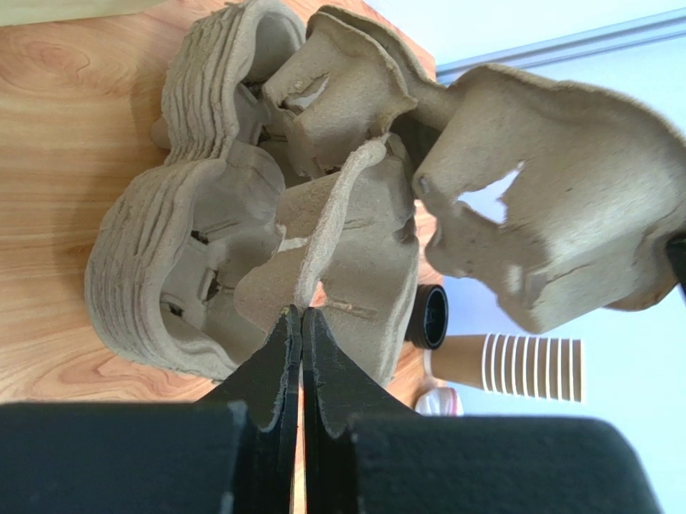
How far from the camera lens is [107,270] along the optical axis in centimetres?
20.3

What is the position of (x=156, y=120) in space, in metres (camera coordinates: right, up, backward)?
(-0.117, 0.086, -0.282)

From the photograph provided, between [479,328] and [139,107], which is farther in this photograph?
[479,328]

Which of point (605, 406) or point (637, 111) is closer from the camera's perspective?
point (637, 111)

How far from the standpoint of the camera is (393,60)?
0.639 feet

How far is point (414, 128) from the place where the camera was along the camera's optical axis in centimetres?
20.1

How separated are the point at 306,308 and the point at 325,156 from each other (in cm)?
8.9

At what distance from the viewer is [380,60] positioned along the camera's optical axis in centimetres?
19.5

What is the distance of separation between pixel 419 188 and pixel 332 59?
0.078 metres

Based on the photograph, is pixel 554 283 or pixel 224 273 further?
pixel 224 273

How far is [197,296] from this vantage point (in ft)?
0.854

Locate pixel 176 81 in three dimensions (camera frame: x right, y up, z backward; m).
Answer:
(-0.091, 0.096, -0.246)

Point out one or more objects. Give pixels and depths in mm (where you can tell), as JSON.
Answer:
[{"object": "loose black lid", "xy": [429, 315], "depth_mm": 657}, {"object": "pulp cup carrier", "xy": [346, 247]}]

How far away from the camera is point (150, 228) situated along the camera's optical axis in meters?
0.200

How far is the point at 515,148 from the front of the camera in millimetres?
167

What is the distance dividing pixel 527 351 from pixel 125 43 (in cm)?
60.0

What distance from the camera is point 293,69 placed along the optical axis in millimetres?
214

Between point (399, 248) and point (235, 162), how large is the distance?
0.338 ft
